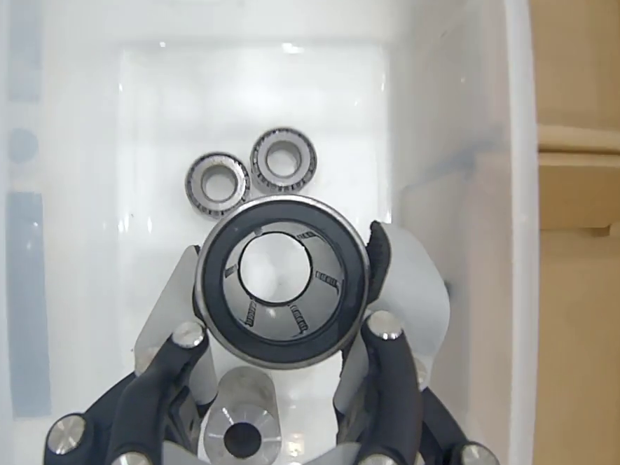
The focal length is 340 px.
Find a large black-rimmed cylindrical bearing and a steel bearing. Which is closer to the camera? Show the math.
Large black-rimmed cylindrical bearing: pixel (335, 258), depth ≈ 10.2 cm
Steel bearing: pixel (208, 166), depth ≈ 19.3 cm
Comparison: 10.2 < 19.3
Closer: large black-rimmed cylindrical bearing
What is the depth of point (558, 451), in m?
0.209
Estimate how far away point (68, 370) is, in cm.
20.2
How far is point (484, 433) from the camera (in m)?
0.131
